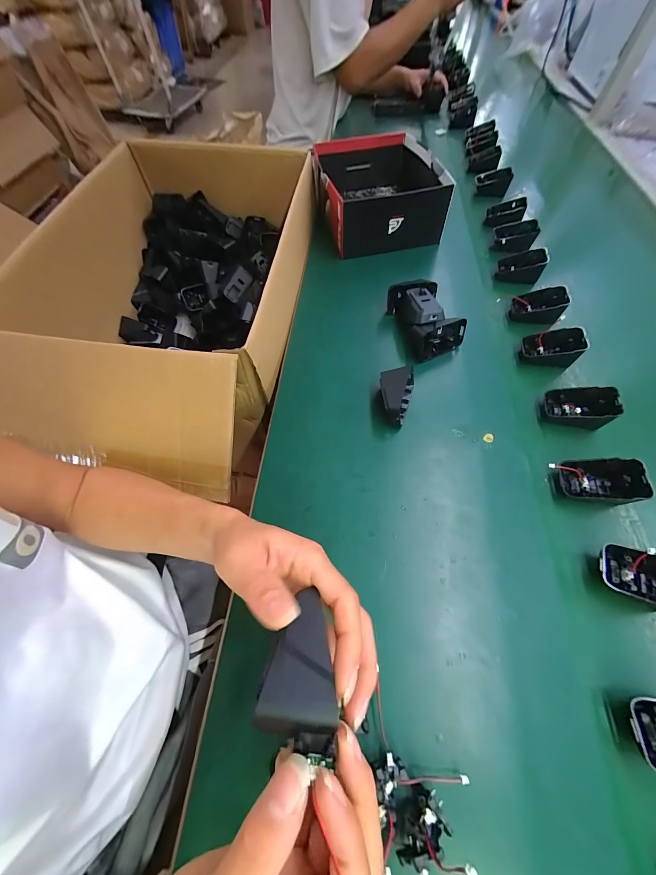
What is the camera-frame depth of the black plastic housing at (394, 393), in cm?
37.2
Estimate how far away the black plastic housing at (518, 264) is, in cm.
50.5
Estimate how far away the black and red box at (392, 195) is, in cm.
56.8
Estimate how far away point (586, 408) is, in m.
0.340
